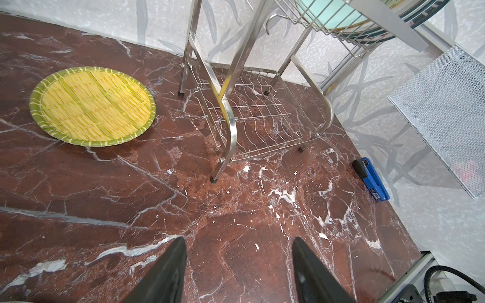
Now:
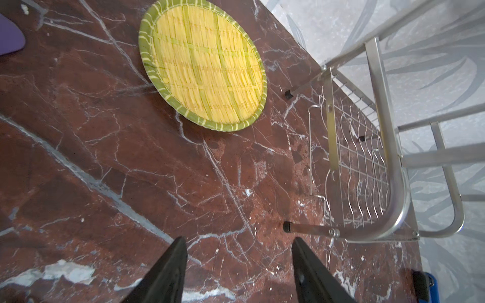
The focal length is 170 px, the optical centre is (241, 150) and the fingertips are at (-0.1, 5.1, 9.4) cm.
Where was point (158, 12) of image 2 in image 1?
[40, 93]
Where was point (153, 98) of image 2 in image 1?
[64, 147]
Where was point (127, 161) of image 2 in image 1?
[61, 192]
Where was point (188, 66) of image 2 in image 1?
[82, 115]
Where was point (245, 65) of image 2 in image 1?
[129, 92]
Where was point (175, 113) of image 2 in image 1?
[85, 148]
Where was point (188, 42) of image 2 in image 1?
[75, 100]
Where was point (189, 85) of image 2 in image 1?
[87, 126]
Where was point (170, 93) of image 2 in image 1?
[71, 137]
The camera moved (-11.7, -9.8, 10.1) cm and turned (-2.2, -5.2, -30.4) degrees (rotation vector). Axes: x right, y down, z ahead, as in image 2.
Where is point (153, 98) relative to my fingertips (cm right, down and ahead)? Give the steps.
In image 1: (64, 147)
Lens distortion: small
With the camera's turn undone = (64, 147) rotated by (2.2, 5.2, 30.4) degrees = (116, 62)
Parallax in x = 116 − 153 = -37 px
Pixels from centre = 116 − 241 = -125 px
Depth = (focal length × move right − pixels from centre × move ahead) / parallax = (170 × (-11.7) − (-125) × 10.1) / (-37) = (-1989 − (-1262.5)) / (-37) = -726.5 / (-37) = 19.6 cm
Right of the camera ≈ -10.2 cm
Down from the camera ≈ -5.7 cm
From the fingertips = (right, down, depth) − fingertips = (-10.2, -5.7, 19.6) − (-0.1, 5.1, 9.4) = (-10.1, -10.8, 10.2) cm
Between the fingers? no
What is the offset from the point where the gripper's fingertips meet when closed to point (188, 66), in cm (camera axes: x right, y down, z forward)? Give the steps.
In image 1: (82, 115)
Lens distortion: small
With the camera's turn undone = (82, 115) rotated by (2.2, 5.2, 30.4) degrees = (144, 43)
Parallax in x = 144 − 188 = -44 px
Pixels from centre = 144 − 241 = -97 px
Depth = (focal length × move right − pixels from centre × move ahead) / parallax = (170 × (-11.7) − (-97) × 10.1) / (-44) = (-1989 − (-979.7)) / (-44) = -1009.3 / (-44) = 22.9 cm
Right of the camera ≈ -7.2 cm
Down from the camera ≈ -10.7 cm
From the fingertips = (right, down, depth) − fingertips = (-7.2, -10.7, 22.9) − (-0.1, 5.1, 9.4) = (-7.1, -15.8, 13.5) cm
Between the fingers? no
